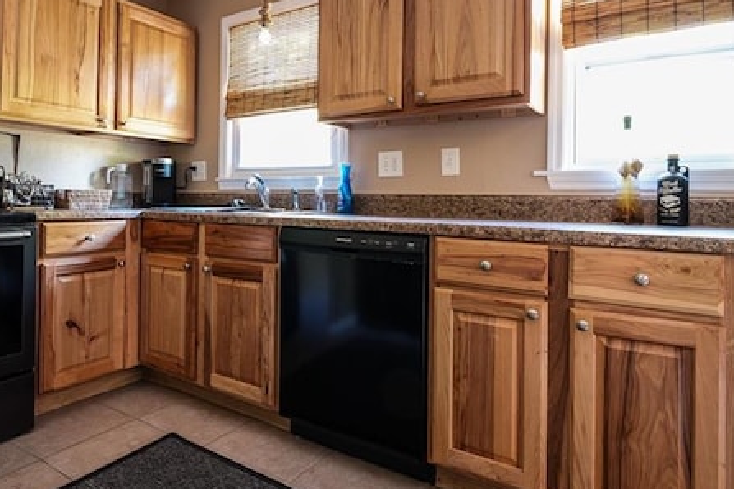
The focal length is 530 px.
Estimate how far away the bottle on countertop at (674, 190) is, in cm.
179.5
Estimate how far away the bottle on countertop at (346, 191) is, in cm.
257.8
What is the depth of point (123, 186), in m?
3.266
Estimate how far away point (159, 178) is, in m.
3.289
